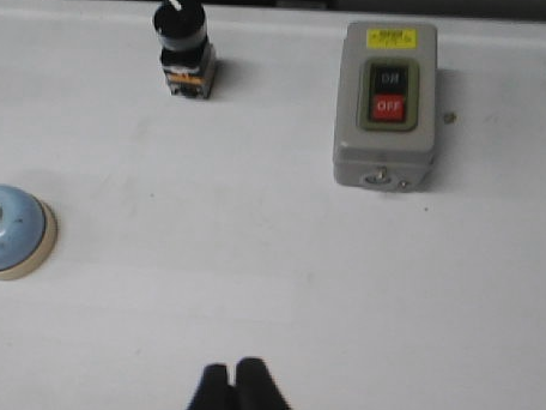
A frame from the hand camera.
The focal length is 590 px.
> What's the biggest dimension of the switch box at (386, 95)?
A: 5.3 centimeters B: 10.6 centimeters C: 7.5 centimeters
B: 10.6 centimeters
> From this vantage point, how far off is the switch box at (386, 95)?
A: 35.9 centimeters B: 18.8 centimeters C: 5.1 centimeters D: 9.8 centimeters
A: 35.9 centimeters
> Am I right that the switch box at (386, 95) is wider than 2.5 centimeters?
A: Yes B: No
A: Yes
